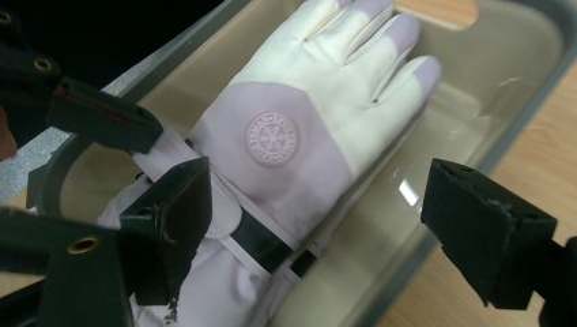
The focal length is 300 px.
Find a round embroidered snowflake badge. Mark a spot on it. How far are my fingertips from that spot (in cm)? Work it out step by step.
Where the fingertips would meet: at (311, 186), depth ≈ 11.2 cm
Round embroidered snowflake badge: at (271, 132), depth ≈ 16.0 cm
Forward = object depth - fingertip depth = 16.0 - 11.2 = 4.8 cm
Right of the fingertips ≈ -1.8 cm
Down from the fingertips ≈ -2.5 cm
Total distance = √(forward² + right² + down²) = √(4.8² + (-1.8)² + (-2.5)²) = 5.7 cm
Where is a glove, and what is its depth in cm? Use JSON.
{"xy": [321, 102], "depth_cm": 16.6}
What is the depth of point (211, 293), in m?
0.138
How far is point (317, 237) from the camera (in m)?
0.171
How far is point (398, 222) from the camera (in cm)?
19.8
